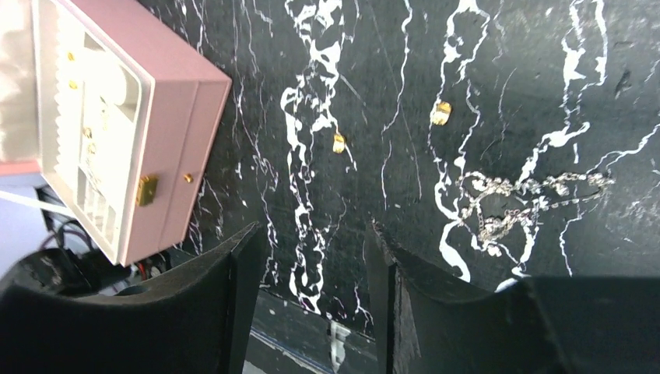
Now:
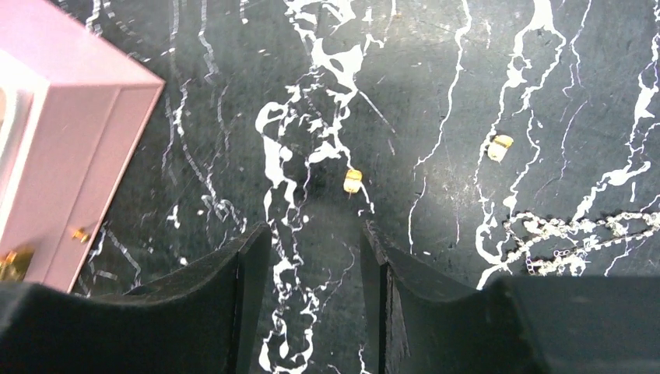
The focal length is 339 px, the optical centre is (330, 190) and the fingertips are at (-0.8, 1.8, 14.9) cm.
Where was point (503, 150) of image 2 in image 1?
[446, 116]
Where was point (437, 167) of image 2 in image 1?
[398, 132]
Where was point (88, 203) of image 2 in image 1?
[190, 157]
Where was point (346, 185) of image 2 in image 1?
[335, 147]
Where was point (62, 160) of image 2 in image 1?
[168, 126]
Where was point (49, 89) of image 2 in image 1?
[155, 83]
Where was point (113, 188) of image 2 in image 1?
[207, 151]
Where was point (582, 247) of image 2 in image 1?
[531, 207]
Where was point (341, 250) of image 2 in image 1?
[336, 200]
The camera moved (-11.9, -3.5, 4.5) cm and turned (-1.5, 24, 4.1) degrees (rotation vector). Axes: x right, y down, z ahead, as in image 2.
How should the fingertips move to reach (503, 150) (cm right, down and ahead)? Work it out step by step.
In image 1: (446, 116)
Lens distortion: small
With the camera's turn undone = (446, 116) rotated by (1.5, -24, -4.1) degrees = (294, 107)
Parallax in x = 294 - 503 = -209 px
Pixels from centre = 294 - 330 = -36 px
Depth = (focal length · move right - pixels from centre · move ahead) / parallax = (339 · (-11.9) - (-36) · 4.5) / (-209) = (-4034.1 - (-162)) / (-209) = -3872.1 / (-209) = 18.5 cm
Right of the camera ≈ 9.6 cm
Down from the camera ≈ -2.2 cm
From the fingertips = (right, down, depth) - fingertips = (9.6, -2.2, 18.5) - (-0.8, 1.8, 14.9) = (10.4, -4.0, 3.6) cm
Would closing now pinch that exact spot? no
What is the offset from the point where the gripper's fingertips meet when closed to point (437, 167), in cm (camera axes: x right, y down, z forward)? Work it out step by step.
In image 1: (398, 132)
Lens distortion: small
With the camera's turn undone = (398, 132) rotated by (1.5, -24, -4.1) degrees = (249, 123)
Parallax in x = 249 - 437 = -188 px
Pixels from centre = 249 - 330 = -81 px
Depth = (focal length · move right - pixels from centre · move ahead) / parallax = (339 · (-11.9) - (-81) · 4.5) / (-188) = (-4034.1 - (-364.5)) / (-188) = -3669.6 / (-188) = 19.5 cm
Right of the camera = (x - centre x) · depth / focal length = (437 - 330) · 19.5 / 339 = 6.2 cm
Down from the camera = (y - centre y) · depth / focal length = (167 - 190) · 19.5 / 339 = -1.3 cm
From the fingertips = (right, down, depth) - fingertips = (6.2, -1.3, 19.5) - (-0.8, 1.8, 14.9) = (7.0, -3.1, 4.6) cm
Would closing now pinch that exact spot? no
